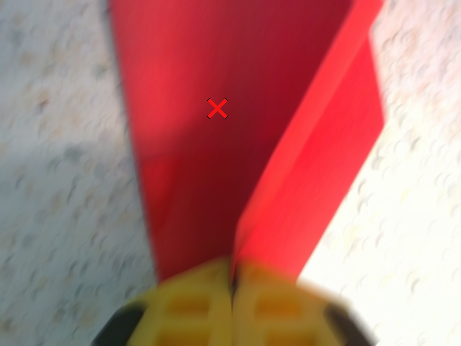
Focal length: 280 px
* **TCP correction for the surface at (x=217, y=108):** Left by 6 millimeters; up by 49 millimeters.
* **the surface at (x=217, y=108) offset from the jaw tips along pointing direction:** 25 millimeters.
